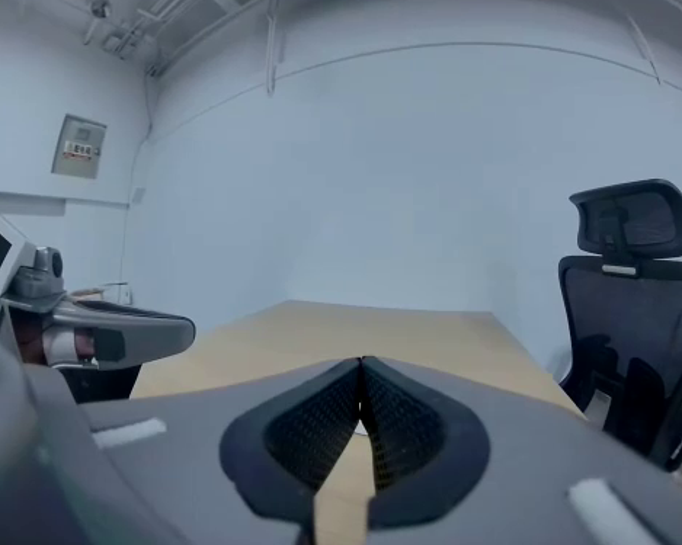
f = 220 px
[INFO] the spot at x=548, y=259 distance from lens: 0.724 m.
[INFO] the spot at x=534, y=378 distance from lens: 0.366 m.
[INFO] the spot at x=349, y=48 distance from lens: 0.933 m.
